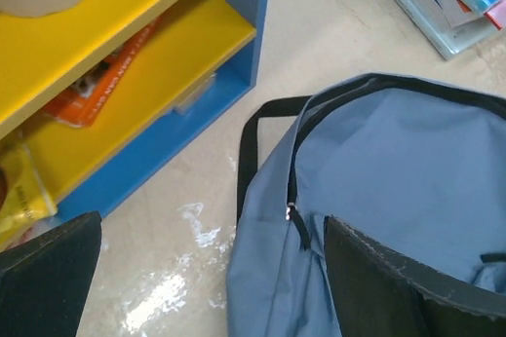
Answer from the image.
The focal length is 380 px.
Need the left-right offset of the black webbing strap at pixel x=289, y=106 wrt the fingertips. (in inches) 3.5 in right.
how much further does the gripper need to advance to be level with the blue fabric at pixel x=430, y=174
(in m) 0.201 m.
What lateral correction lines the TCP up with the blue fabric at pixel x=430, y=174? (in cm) 24.4 cm right.
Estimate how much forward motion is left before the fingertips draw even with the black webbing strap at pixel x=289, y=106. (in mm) 313 mm.
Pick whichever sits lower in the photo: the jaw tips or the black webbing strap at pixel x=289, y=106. The jaw tips.
